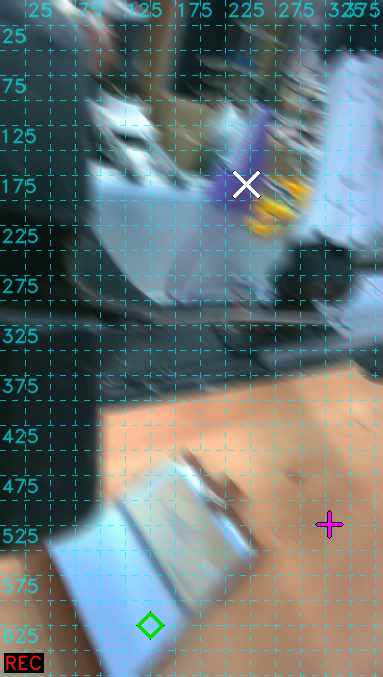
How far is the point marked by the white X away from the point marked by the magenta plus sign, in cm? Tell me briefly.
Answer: Somewhere around 67.0cm.
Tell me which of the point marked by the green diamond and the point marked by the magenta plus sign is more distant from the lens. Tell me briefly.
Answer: My answer is the point marked by the magenta plus sign.
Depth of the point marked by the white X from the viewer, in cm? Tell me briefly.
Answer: 75.3cm or so.
